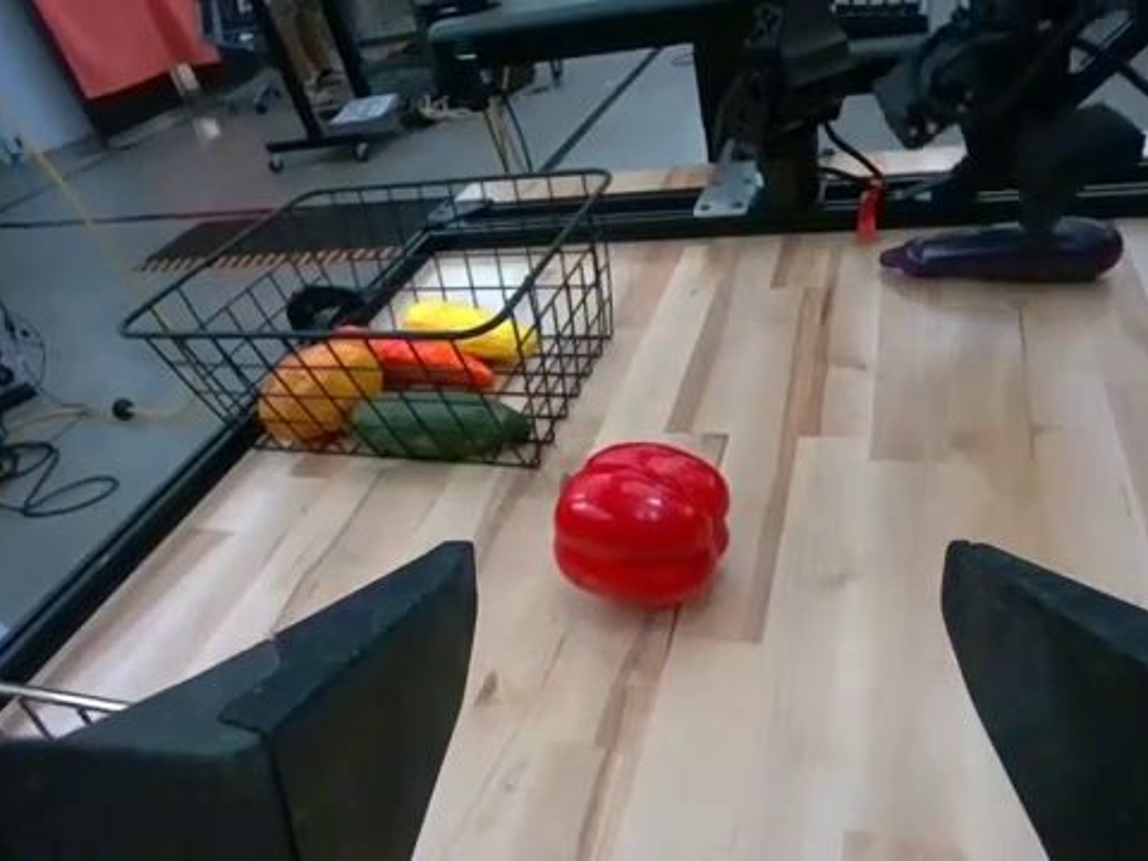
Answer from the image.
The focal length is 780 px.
The estimated width of the pepper at <639, 536> is 8.4 centimetres.
From the viewpoint of this photo, the pepper at <639, 536> is 36.3 centimetres away.
